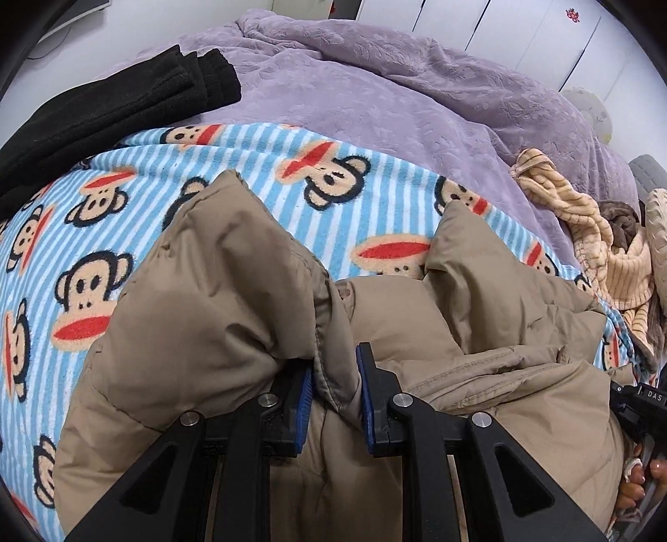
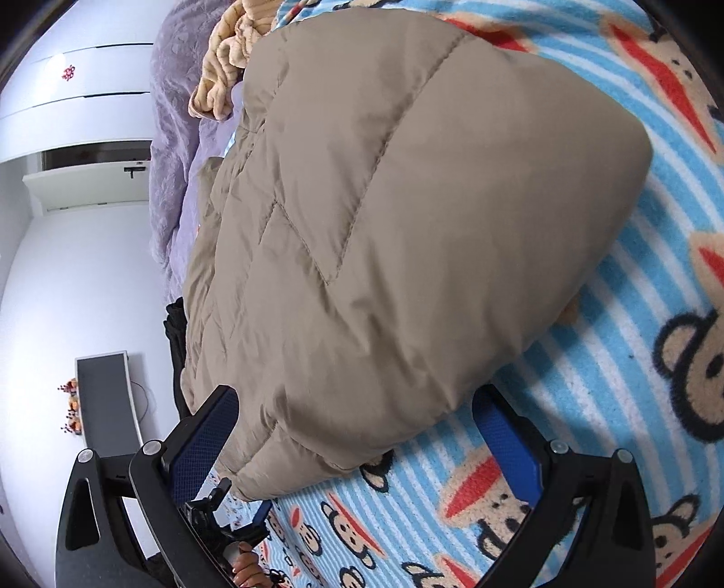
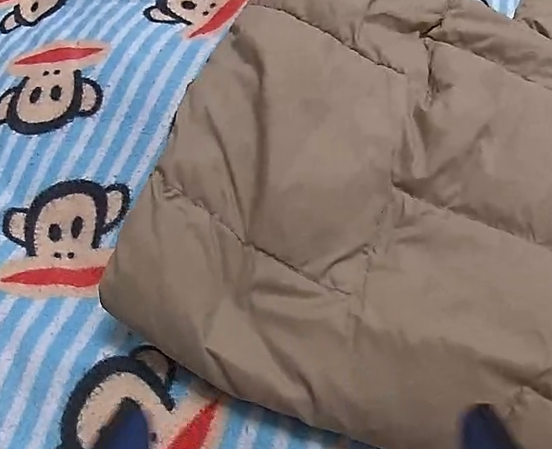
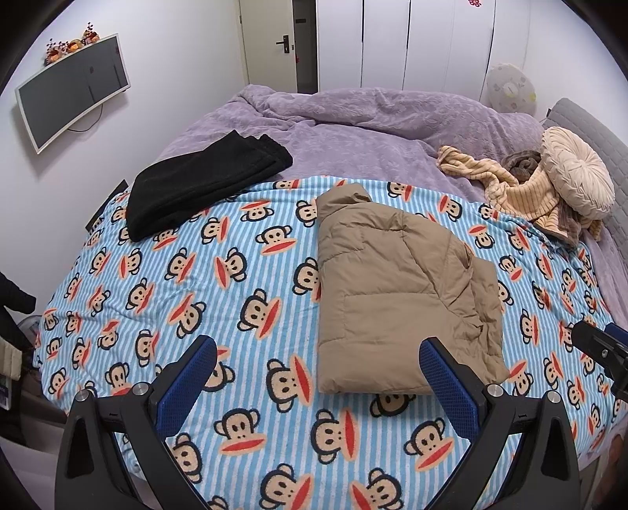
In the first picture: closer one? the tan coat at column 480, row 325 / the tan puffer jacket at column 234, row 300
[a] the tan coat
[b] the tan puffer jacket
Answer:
[b]
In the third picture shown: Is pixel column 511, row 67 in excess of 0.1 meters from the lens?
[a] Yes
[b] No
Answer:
[a]
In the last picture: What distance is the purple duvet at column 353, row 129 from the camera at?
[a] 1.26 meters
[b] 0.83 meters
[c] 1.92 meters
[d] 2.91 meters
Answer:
[b]
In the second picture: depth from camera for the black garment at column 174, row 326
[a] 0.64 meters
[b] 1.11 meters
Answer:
[a]
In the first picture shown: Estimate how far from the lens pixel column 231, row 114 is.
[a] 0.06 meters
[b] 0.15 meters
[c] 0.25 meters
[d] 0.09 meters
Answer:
[c]
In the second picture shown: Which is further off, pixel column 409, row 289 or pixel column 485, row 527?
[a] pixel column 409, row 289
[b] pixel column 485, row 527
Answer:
[b]
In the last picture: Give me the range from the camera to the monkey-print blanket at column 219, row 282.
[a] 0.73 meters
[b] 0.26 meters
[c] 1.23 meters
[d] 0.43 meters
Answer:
[d]
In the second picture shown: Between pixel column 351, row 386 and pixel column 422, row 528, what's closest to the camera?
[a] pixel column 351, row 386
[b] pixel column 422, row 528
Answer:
[a]
